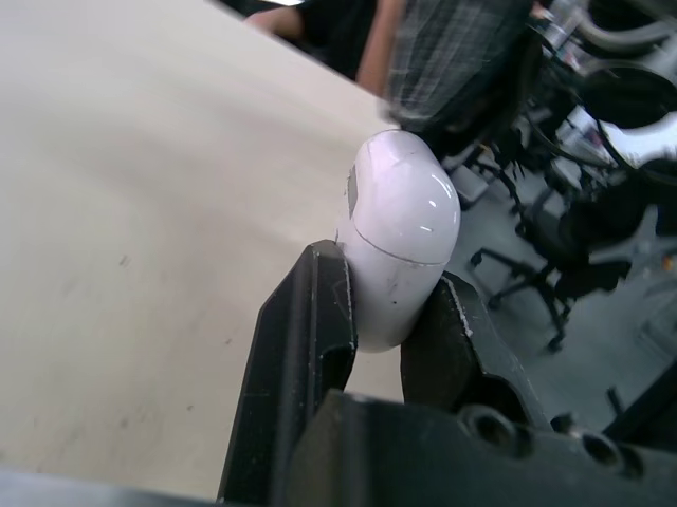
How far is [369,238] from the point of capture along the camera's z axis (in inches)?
2.86

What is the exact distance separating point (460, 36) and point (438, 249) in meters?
0.044

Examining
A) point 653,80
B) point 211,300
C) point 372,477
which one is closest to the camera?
point 372,477

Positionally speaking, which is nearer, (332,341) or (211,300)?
(332,341)

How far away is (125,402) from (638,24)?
1.028 feet

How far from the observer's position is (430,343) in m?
0.072

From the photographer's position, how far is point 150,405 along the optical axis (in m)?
0.133

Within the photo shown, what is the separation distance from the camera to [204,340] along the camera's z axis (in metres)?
0.159

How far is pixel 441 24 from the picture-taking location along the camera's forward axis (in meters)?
0.081

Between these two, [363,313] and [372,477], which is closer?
[372,477]

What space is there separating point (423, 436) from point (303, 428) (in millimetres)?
18

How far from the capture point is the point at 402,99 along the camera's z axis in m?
0.086

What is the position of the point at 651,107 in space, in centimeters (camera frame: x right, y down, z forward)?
(18.7, -8.8, 24.6)

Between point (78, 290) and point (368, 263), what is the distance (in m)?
0.136

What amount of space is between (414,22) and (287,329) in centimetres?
6.4

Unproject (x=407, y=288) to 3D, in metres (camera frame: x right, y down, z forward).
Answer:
(0.012, 0.006, 0.073)

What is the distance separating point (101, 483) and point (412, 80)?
0.129 m

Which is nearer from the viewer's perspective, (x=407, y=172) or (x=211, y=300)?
(x=407, y=172)

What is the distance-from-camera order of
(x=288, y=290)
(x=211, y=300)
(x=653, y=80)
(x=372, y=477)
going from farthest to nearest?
(x=653, y=80)
(x=211, y=300)
(x=288, y=290)
(x=372, y=477)

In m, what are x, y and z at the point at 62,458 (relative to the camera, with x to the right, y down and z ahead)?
(-0.076, 0.057, 0.114)

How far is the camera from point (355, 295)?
0.248ft

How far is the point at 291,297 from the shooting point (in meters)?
0.067

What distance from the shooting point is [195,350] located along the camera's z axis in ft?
0.505
